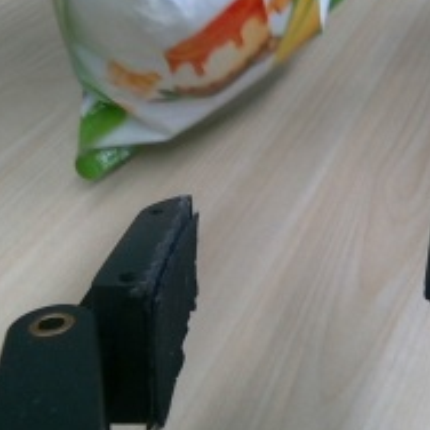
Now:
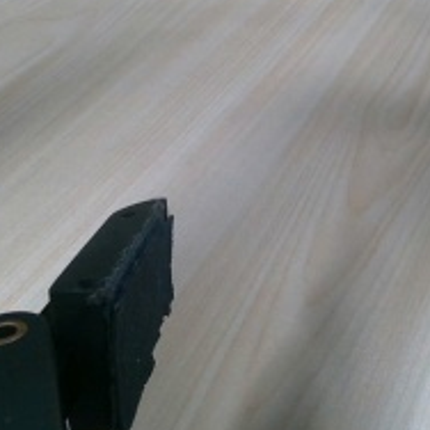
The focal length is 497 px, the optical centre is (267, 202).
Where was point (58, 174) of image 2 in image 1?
[67, 259]
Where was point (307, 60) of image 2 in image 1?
[315, 121]
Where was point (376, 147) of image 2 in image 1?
[388, 218]
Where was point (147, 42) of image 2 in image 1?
hidden
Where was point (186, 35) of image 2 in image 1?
hidden
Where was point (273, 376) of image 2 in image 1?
out of view
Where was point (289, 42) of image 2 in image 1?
[296, 100]
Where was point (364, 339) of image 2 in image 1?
out of view
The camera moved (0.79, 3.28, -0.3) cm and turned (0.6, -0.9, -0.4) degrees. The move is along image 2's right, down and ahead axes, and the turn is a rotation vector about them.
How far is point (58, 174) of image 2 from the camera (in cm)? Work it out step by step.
Same point in image 1: (67, 259)
Lens distortion: small
Corrected for the turn = (67, 259) rotated by (-0.6, 0.9, 0.4) degrees = (75, 263)
Disparity in y = 263 - 174 = 89 px
Pixels from centre = 263 - 202 = 61 px
Depth = (focal length * move down - pixels from centre * move ahead) / disparity = (497 * 3.28 - 61 * (-0.3)) / 89 = (1630.16 - (-18.3)) / 89 = 1648.46 / 89 = 18.5 cm
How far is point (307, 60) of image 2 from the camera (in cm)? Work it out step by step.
Same point in image 1: (315, 121)
Lens distortion: small
Corrected for the turn = (315, 121) rotated by (-0.6, 0.9, 0.4) degrees = (323, 127)
Disparity in y = 127 - 60 = 67 px
Pixels from centre = 127 - 202 = -75 px
Depth = (focal length * move down - pixels from centre * move ahead) / disparity = (497 * 3.28 - (-75) * (-0.3)) / 67 = (1630.16 - 22.5) / 67 = 1607.66 / 67 = 24.0 cm
